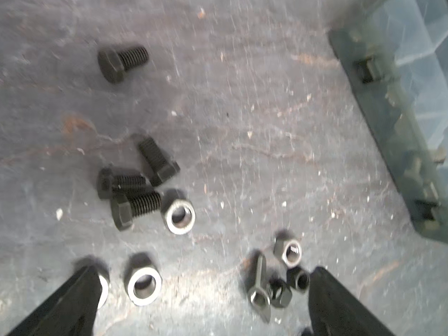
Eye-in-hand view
[request] Wiping the photo from its right edge toward its left edge, which gets reached sooner, the black hex nut near x=280, y=292 or the black screw near x=117, y=61?
[reply] the black hex nut
[request] After turning this image 90 degrees to the left, is the black screw near x=117, y=61 in the bottom or top half?
[reply] bottom
[request] If the gripper closed right now aiming at the black hex nut near x=280, y=292, on which side of the black hex nut near x=280, y=292, from the camera's view, would the gripper close, right or left?
[reply] left
